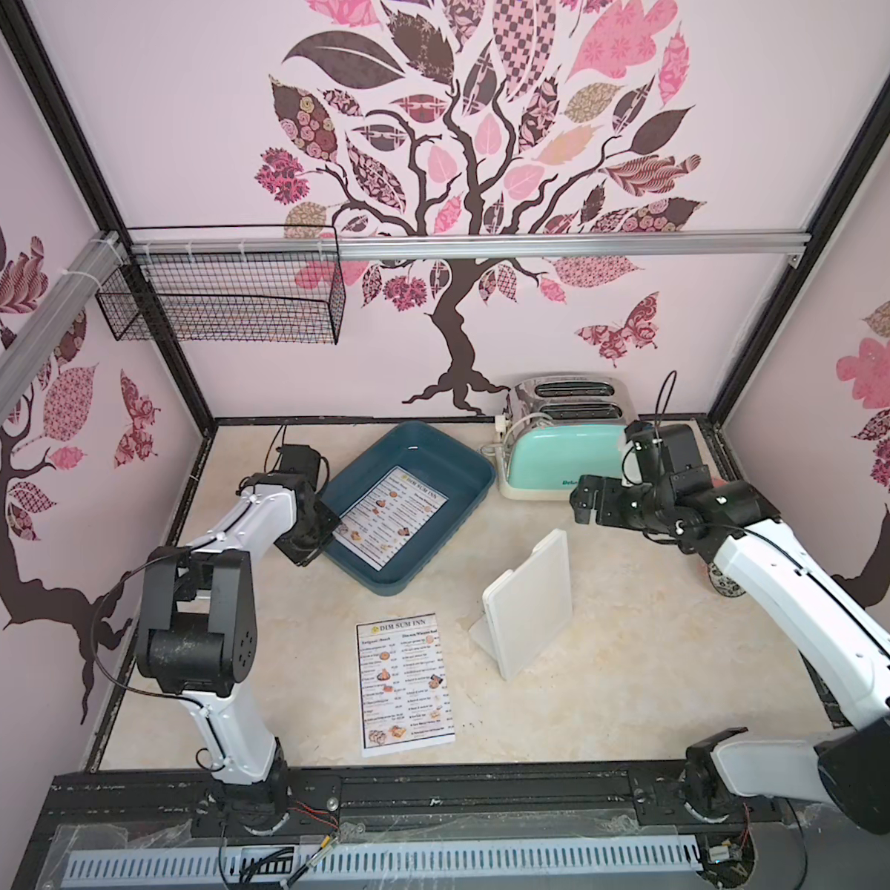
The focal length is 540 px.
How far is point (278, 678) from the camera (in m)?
0.869
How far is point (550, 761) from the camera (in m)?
0.794
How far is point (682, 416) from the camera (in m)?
1.276
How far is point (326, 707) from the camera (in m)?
0.841
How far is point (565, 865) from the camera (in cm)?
70.9
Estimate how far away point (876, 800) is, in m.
0.422
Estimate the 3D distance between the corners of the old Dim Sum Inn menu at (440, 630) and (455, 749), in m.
0.181
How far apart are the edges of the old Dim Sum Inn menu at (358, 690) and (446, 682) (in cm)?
14.1
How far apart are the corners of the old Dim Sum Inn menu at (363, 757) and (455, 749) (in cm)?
13.7
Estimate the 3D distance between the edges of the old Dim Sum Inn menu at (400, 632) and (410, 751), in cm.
17.9
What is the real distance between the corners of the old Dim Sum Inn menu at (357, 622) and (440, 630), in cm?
14.3
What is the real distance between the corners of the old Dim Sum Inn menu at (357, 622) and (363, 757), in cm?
20.6
